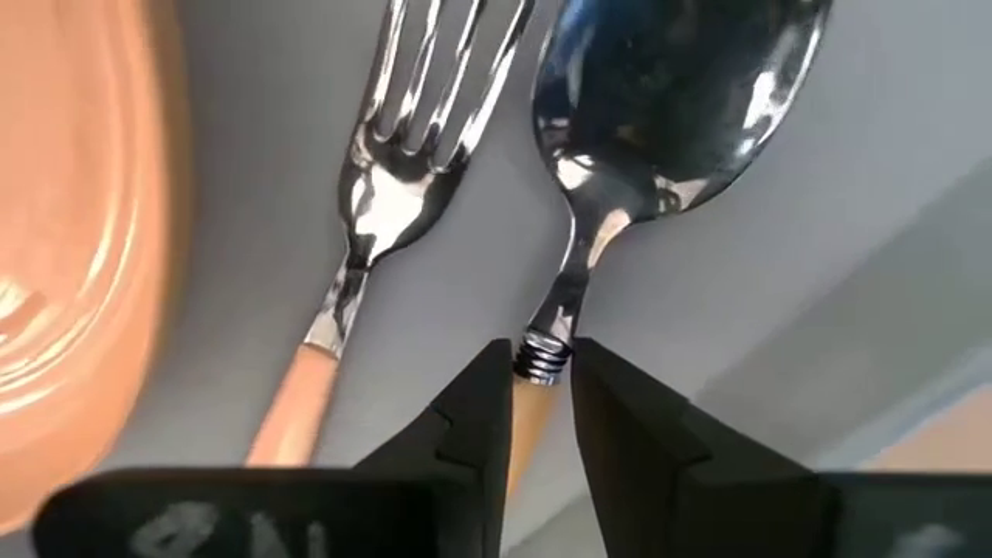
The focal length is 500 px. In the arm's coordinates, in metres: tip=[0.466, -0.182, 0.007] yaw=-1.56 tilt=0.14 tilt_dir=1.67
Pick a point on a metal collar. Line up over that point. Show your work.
Metal collar: pixel (541, 357)
Going straight down, the gripper lands at: (543, 365)
Gap right in the picture ≈ 0.000 m
Gap up in the picture ≈ 0.004 m
Picture right, in the arm's axes = (cos(yaw), sin(yaw)) = (cos(-1.56), sin(-1.56)) = (0.011, -1.000)
Picture up, in the arm's axes = (-sin(yaw), cos(yaw)) = (1.000, 0.011)
Move = gap right × picture right + gap up × picture up = 0.000 × (0.011, -1.000) + 0.004 × (1.000, 0.011) = (0.004, 0.000) m
Goal = tip + move = (0.466, -0.182) + (0.004, 0.000) = (0.470, -0.182) m
Distance to move = √(0.004² + 0.000²) = 0.004 m
Lined up to begin with (within 0.02 m)? 0.004 < 0.02, so yes
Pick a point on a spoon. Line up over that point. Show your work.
Spoon: pixel (681, 93)
Going straight down, the gripper lands at: (543, 365)
Gap right in the picture ≈ 0.022 m
Gap up in the picture ≈ 0.056 m
Picture right, in the arm's axes = (cos(yaw), sin(yaw)) = (cos(-1.56), sin(-1.56)) = (0.011, -1.000)
Picture up, in the arm's axes = (-sin(yaw), cos(yaw)) = (1.000, 0.011)
Move = gap right × picture right + gap up × picture up = 0.022 × (0.011, -1.000) + 0.056 × (1.000, 0.011) = (0.056, -0.021) m
Goal = tip + move = (0.466, -0.182) + (0.056, -0.021) = (0.522, -0.203) m
Distance to move = √(0.056² + (-0.021)²) = 0.060 m
Lined up to begin with (within 0.02 m)? 0.060 ≥ 0.02, so no
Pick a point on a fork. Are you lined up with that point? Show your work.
Fork: pixel (388, 171)
Going straight down, the gripper lands at: (543, 365)
Gap right in the picture ≈ -0.031 m
Gap up in the picture ≈ 0.041 m
Picture right, in the arm's axes = (cos(yaw), sin(yaw)) = (cos(-1.56), sin(-1.56)) = (0.011, -1.000)
Picture up, in the arm's axes = (-sin(yaw), cos(yaw)) = (1.000, 0.011)
Move = gap right × picture right + gap up × picture up = -0.031 × (0.011, -1.000) + 0.041 × (1.000, 0.011) = (0.041, 0.031) m
Goal = tip + move = (0.466, -0.182) + (0.041, 0.031) = (0.507, -0.151) m
Distance to move = √(0.041² + 0.031²) = 0.051 m
Lined up (within 0.02 m)? 0.051 ≥ 0.02, so no
